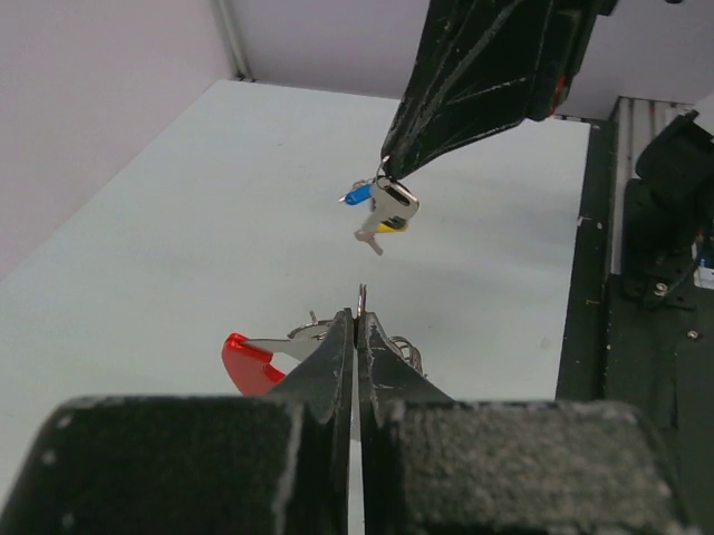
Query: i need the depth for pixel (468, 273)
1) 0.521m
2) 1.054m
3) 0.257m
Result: 1
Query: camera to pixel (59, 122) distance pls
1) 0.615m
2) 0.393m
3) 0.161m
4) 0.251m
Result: 1
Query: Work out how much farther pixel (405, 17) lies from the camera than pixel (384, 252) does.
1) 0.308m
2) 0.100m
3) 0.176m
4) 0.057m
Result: 3
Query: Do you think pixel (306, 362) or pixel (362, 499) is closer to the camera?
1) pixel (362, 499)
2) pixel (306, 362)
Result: 1
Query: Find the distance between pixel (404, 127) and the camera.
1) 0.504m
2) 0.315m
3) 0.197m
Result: 3
